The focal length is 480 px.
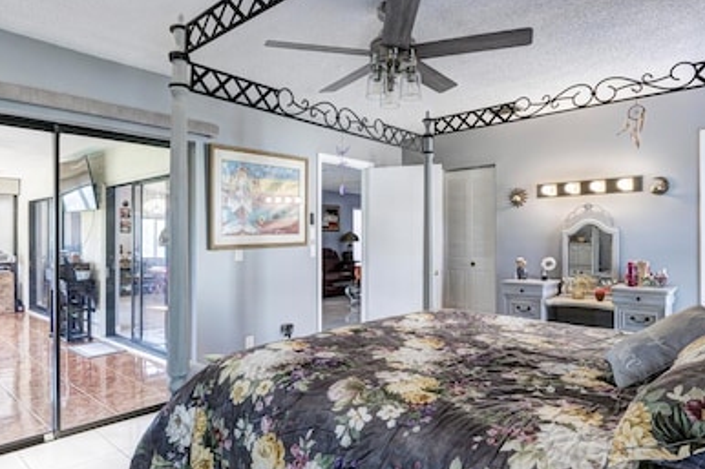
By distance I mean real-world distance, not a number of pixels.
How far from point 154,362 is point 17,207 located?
1739 mm

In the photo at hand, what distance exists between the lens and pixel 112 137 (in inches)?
129

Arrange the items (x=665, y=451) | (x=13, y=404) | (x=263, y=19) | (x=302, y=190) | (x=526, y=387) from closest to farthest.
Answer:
(x=665, y=451) < (x=526, y=387) < (x=263, y=19) < (x=13, y=404) < (x=302, y=190)

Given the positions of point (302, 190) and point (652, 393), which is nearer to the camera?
point (652, 393)

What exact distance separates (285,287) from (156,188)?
4.67 feet

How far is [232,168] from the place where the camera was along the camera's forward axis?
3.86m

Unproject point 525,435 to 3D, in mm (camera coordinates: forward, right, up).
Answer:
(1164, 407, -480)

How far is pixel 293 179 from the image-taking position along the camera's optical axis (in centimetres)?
438

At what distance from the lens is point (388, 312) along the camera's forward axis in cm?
499

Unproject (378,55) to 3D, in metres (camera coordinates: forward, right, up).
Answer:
(2.27, 0.12, 0.84)

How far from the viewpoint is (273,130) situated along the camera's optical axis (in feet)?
13.9

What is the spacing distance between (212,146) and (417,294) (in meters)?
2.47

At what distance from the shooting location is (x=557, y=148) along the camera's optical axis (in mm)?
4755

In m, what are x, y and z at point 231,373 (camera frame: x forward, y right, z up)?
(1.75, -0.46, -0.52)

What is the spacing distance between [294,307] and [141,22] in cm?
269

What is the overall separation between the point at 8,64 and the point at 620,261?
494 centimetres

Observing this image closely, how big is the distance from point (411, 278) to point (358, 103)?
1808 millimetres

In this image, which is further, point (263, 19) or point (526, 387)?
point (263, 19)

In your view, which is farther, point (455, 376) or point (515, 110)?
point (515, 110)

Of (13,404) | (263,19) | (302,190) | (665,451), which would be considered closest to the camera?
(665,451)

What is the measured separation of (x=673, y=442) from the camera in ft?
3.10

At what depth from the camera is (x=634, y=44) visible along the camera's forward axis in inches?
120

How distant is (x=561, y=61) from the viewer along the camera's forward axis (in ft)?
10.9
